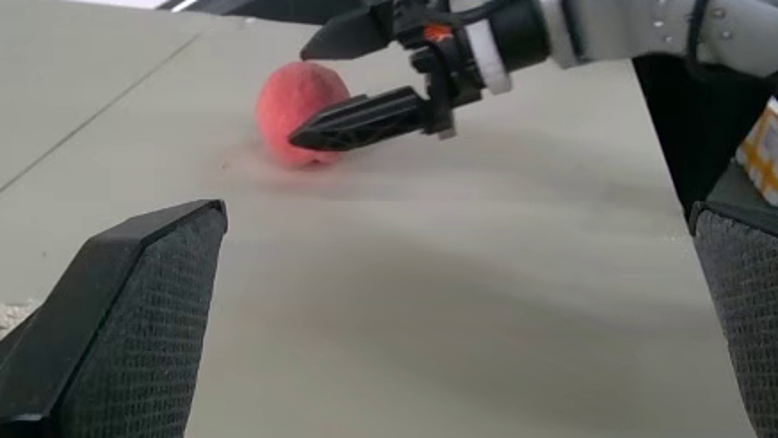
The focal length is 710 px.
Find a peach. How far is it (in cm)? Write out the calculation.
Location: (291, 111)
Endpoints: (290, 165), (310, 62)
Apparent size = sqrt((310 - 290)^2 + (165 - 62)^2) = 105 px
Real size: about 6.2 cm
Distance = focal length * real size / apparent size = 710 * 6.2 / 105 = 41.9 cm
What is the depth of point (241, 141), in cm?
45.2
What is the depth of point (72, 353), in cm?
6.2
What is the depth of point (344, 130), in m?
0.38
